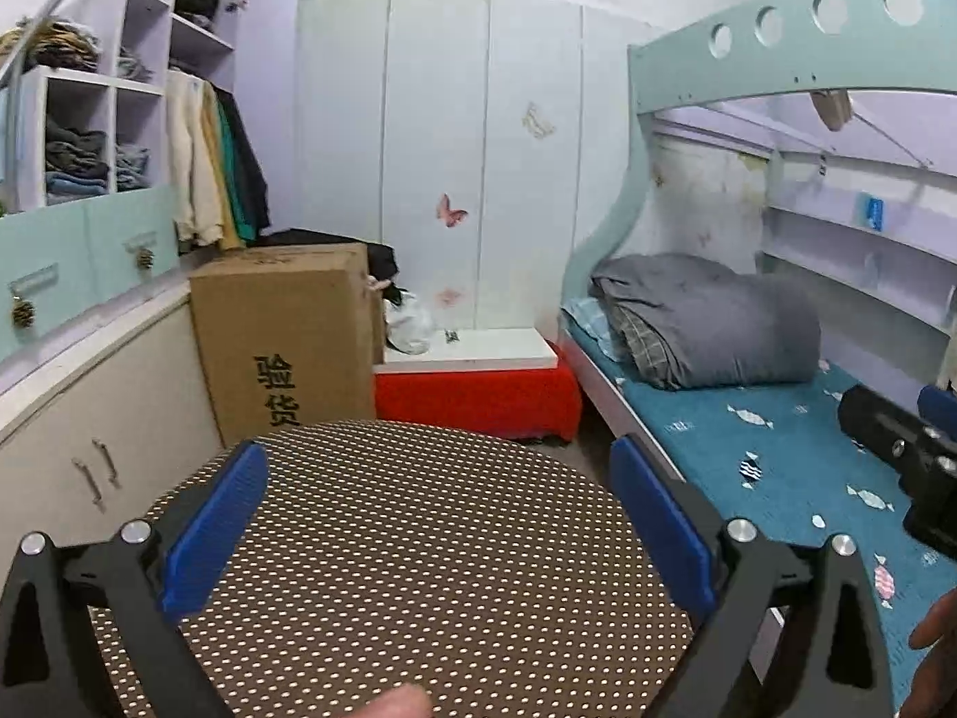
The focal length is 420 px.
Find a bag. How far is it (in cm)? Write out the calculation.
Location: (412, 329)
Endpoints: (407, 292), (413, 354)
Apparent size = √((413 - 407)² + (354 - 292)²) = 62 px
True size ≈ 24.0 cm
Distance from the camera = focal length · true size / apparent size = 420 · 24.0 / 62 = 162.6 cm
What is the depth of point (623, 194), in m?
1.62
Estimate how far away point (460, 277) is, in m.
1.74
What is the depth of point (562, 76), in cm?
146.4
